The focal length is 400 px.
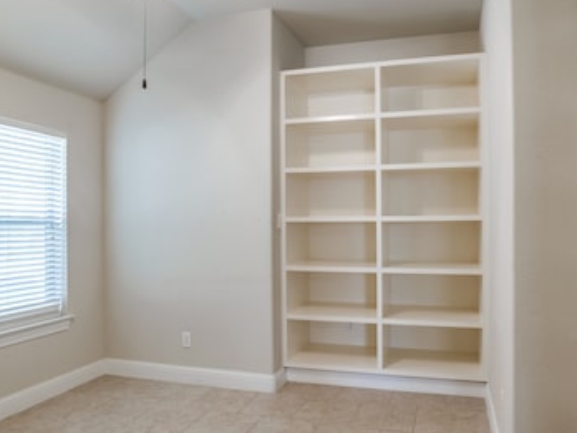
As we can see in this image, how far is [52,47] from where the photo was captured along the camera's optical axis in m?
2.77

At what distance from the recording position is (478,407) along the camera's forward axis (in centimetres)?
243

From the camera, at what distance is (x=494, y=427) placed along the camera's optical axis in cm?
199

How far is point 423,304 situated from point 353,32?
2230 mm

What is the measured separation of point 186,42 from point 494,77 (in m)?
2.22

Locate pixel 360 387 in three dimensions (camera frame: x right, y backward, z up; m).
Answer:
(0.55, -2.80, -1.24)

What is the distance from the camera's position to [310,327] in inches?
131

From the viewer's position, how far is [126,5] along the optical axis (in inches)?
107

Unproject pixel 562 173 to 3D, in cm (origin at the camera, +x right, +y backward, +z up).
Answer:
(113, -149, 18)

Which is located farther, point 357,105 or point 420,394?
point 357,105

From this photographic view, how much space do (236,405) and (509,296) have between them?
6.25 feet

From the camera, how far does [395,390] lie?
8.94 feet

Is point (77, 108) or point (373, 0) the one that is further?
point (77, 108)

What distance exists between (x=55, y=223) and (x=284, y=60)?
81.4 inches

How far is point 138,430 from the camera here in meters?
2.42

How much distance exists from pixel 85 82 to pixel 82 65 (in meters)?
0.19

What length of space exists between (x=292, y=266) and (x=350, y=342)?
2.79 ft

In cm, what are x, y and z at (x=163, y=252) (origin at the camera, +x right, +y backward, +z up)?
(-92, -319, -29)

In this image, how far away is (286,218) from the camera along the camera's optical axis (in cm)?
298

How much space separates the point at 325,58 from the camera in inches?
134
